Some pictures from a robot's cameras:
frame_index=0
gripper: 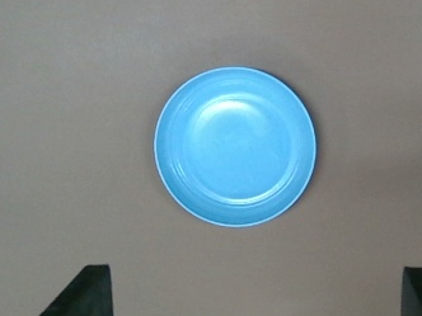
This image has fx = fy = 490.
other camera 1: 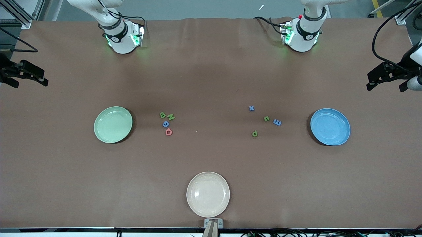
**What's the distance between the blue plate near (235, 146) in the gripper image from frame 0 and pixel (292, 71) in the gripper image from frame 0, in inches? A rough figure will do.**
About 5 inches.

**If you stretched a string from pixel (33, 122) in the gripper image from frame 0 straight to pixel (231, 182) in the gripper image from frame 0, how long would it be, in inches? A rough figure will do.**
About 11 inches.

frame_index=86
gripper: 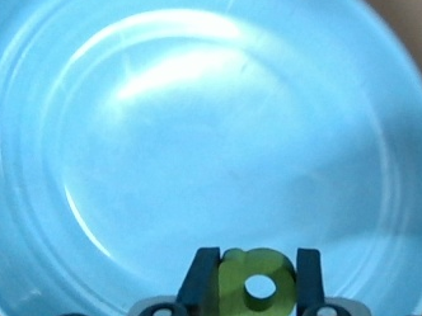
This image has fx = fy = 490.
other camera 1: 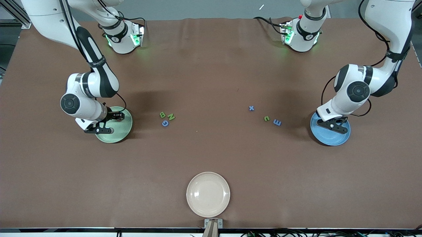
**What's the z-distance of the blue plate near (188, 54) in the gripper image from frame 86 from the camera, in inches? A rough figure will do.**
About 7 inches.

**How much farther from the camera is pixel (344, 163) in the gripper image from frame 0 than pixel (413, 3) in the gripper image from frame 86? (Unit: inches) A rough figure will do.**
18 inches.

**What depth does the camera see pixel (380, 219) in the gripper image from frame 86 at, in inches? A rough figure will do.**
About 7 inches.

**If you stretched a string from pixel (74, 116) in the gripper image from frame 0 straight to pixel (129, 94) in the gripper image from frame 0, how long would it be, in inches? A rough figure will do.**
About 3 inches.

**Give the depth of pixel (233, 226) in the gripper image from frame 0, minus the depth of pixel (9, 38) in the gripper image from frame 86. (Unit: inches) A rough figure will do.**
17 inches.

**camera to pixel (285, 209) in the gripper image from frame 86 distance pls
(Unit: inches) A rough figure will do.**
About 8 inches.

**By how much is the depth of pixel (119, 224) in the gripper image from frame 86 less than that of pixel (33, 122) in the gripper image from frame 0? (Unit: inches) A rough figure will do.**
18 inches.

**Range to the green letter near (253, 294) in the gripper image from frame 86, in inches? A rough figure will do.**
About 6 inches.

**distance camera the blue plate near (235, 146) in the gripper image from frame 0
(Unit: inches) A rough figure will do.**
About 25 inches.

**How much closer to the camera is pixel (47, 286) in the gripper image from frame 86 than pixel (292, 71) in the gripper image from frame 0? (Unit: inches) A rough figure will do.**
14 inches.

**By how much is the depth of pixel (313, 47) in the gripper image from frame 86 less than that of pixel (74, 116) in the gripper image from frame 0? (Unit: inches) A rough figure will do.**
20 inches.

